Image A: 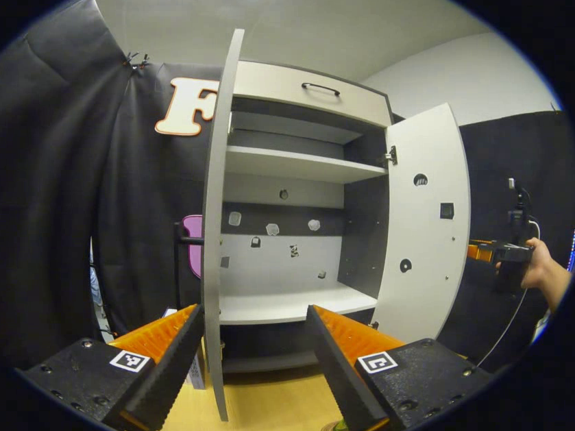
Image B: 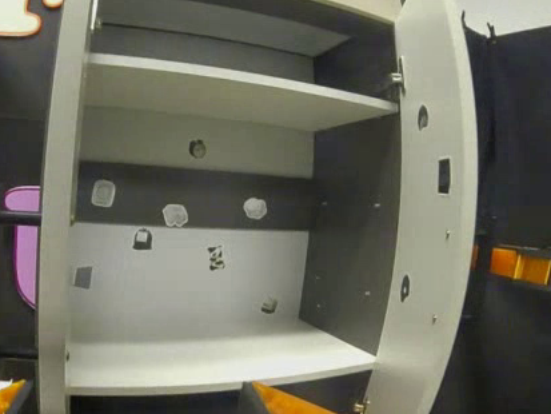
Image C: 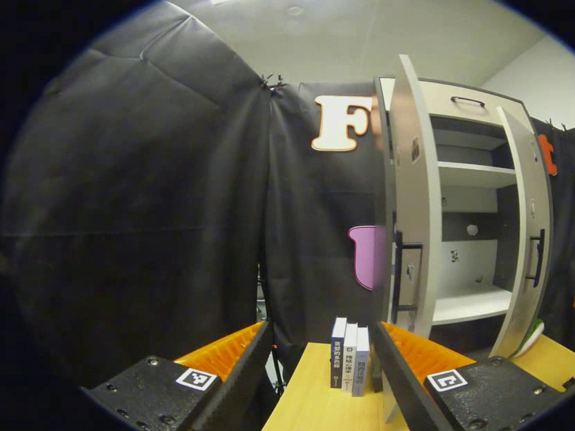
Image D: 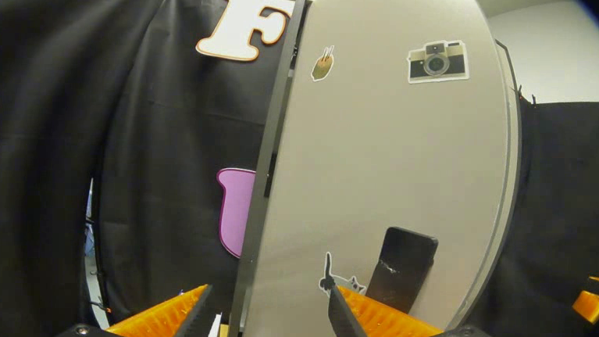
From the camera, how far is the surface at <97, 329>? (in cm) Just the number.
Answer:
5.3
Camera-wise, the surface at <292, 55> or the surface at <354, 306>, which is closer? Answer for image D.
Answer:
surface at <354, 306>
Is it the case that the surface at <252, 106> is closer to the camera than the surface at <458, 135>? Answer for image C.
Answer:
no
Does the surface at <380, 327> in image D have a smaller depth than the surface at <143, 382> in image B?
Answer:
yes
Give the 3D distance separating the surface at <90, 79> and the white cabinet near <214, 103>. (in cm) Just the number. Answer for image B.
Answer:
20.8
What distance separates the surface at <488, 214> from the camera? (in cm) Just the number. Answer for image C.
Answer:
56.3
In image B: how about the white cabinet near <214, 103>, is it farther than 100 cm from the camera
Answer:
no
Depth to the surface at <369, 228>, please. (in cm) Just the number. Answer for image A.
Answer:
67.2
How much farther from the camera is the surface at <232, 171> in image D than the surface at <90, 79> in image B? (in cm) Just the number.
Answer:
14.0
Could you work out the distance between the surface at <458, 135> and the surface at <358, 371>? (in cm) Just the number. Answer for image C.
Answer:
88.7
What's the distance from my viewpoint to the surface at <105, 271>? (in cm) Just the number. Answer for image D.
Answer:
51.1
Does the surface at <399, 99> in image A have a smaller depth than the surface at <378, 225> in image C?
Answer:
no
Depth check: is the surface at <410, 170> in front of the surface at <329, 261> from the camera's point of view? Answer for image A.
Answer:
yes
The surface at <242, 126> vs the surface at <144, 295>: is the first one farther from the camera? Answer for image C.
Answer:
yes
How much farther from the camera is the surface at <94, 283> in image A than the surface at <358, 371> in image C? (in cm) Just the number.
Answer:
8.9
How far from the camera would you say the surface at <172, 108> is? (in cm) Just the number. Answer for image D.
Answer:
59.0
